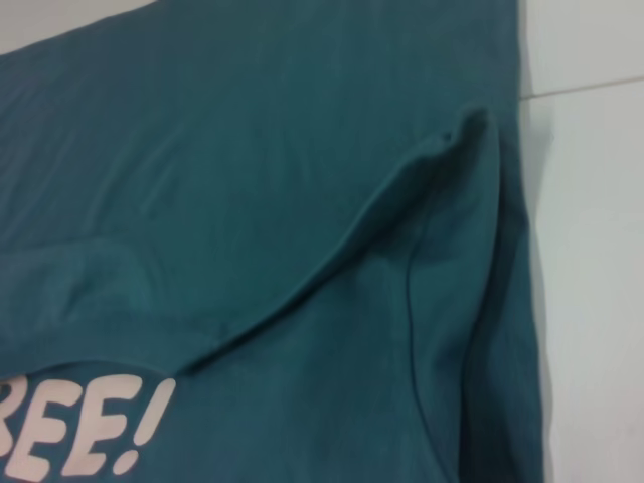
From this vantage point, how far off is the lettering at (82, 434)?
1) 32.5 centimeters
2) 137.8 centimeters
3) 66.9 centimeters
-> 1
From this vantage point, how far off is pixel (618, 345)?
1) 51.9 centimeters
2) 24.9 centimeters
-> 2
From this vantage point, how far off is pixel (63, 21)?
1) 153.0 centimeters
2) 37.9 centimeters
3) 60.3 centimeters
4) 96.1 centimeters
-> 3
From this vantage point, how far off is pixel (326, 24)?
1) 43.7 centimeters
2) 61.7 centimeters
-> 1
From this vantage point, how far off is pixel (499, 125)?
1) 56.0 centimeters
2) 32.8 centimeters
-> 2
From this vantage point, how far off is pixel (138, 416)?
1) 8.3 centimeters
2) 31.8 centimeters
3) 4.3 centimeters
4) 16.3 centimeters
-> 2
